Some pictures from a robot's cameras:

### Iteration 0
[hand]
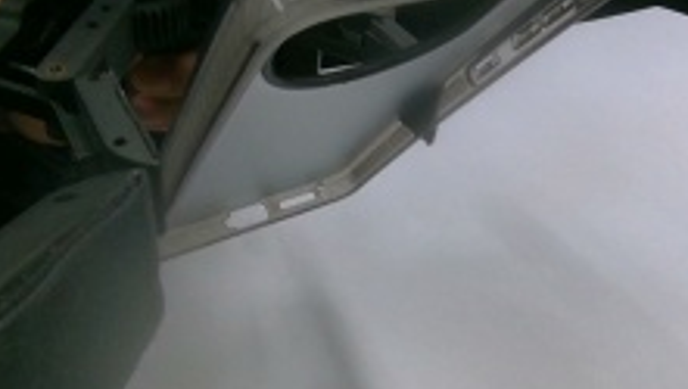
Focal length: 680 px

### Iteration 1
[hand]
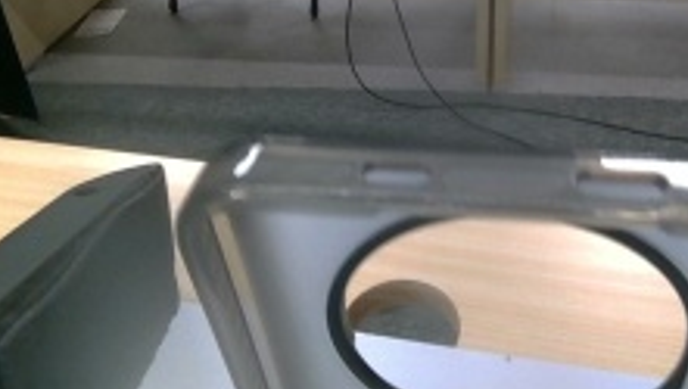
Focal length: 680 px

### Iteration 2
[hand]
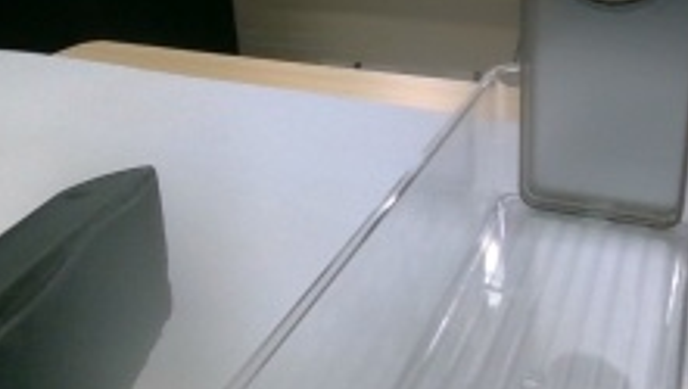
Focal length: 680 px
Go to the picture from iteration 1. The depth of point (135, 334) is 87 millimeters.
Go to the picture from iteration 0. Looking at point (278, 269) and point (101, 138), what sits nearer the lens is point (101, 138).
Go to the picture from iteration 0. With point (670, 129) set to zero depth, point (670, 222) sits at -79 millimeters.
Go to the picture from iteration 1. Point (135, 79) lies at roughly 1756 millimeters from the camera.
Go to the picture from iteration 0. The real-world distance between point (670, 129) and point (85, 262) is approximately 402 millimeters.
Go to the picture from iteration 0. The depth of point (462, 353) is 265 millimeters.
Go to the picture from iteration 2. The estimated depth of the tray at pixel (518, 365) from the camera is 257 millimeters.
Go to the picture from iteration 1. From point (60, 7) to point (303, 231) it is 2085 millimeters.
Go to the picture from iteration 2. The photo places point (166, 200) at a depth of 398 millimeters.
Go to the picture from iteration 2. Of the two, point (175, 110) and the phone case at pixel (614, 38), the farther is point (175, 110).
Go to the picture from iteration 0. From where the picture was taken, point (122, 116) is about 163 millimeters away.
